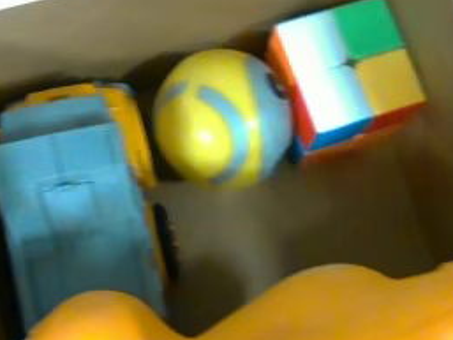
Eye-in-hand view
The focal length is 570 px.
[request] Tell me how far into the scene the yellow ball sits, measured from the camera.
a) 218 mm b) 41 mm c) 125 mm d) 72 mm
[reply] a
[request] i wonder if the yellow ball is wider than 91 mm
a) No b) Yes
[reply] a
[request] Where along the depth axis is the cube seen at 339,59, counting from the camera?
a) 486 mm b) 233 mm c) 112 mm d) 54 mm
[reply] b
